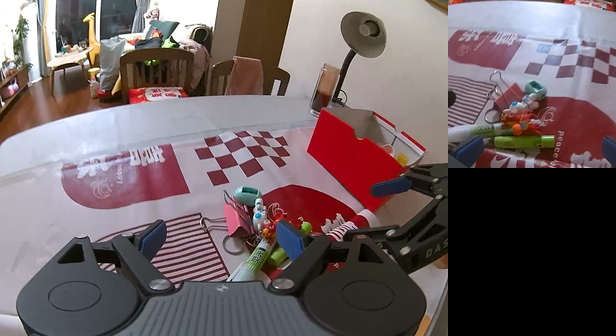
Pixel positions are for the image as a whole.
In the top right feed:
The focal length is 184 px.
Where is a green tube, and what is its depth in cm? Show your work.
Location: (524, 142)
Opposite edges: (493, 143), (554, 142)
Size in pixels = sqrt((554 - 493)^2 + (143 - 142)^2) = 61 px
True size: about 8.0 cm
Distance = focal length * true size / size in pixels = 184 * 8.0 / 61 = 24.1 cm
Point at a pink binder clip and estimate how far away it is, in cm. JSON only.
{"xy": [506, 96], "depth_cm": 27.3}
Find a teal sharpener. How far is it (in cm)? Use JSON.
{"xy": [536, 89], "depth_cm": 28.9}
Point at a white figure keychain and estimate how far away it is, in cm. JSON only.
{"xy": [522, 104], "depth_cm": 26.2}
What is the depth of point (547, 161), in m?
0.222
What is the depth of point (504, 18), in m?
0.480
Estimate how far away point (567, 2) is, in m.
0.993
